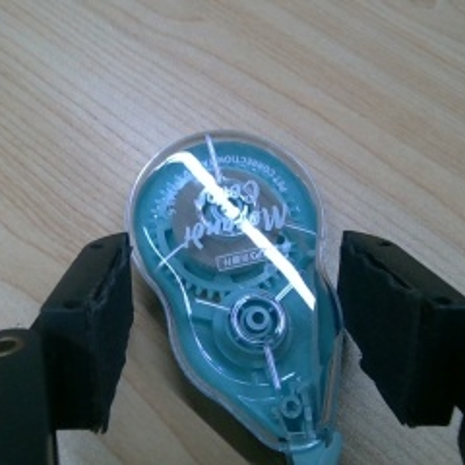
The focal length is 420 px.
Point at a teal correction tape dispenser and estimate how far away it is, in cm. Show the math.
Location: (235, 291)
Opposite edges: (167, 317), (331, 287)
Apparent span = sqrt((331 - 167)**2 + (317 - 287)**2) = 167 px
Real span ~ 3.9 cm
Depth = focal length * real span / apparent span = 420 * 3.9 / 167 = 9.8 cm
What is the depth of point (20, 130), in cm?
13.4
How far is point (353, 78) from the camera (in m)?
0.14
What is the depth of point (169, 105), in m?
0.14
